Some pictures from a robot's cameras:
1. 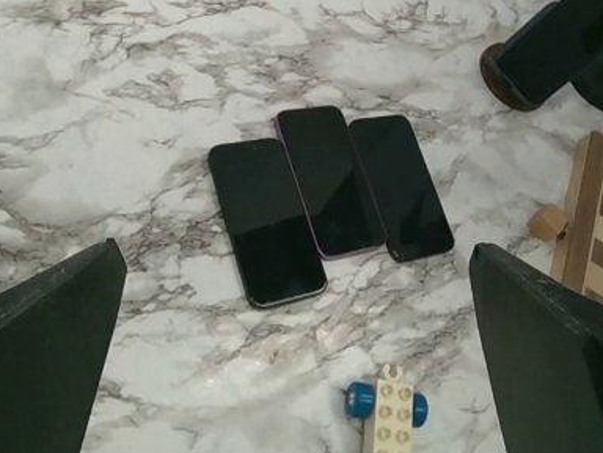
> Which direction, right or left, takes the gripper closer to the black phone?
right
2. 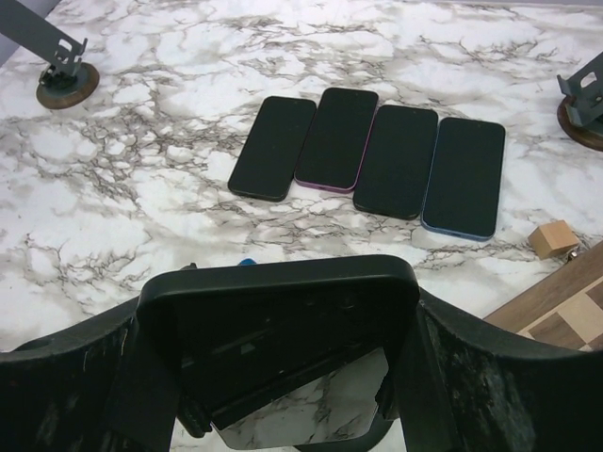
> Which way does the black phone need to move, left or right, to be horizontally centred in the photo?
left
